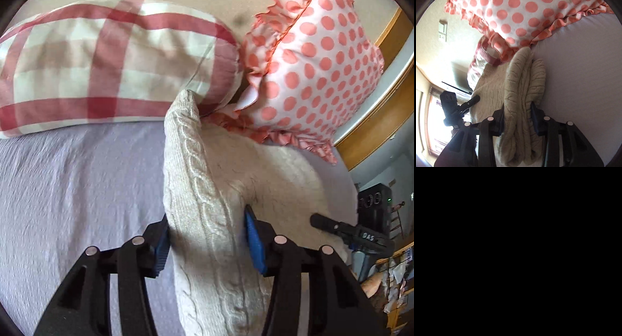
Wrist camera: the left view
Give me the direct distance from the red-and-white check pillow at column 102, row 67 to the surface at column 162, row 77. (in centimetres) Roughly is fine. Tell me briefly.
Around 6 cm, point to point.

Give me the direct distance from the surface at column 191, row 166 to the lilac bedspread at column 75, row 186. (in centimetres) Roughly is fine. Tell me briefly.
Around 12 cm, point to point.

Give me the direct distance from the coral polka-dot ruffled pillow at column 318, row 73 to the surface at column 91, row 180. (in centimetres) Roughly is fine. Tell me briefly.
Around 34 cm, point to point.

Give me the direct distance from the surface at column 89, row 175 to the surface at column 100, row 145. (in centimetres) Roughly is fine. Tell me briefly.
Around 4 cm, point to point.

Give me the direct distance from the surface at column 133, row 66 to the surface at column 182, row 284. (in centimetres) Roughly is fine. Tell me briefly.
Around 17 cm, point to point.

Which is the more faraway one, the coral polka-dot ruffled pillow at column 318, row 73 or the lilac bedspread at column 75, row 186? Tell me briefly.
That would be the coral polka-dot ruffled pillow.

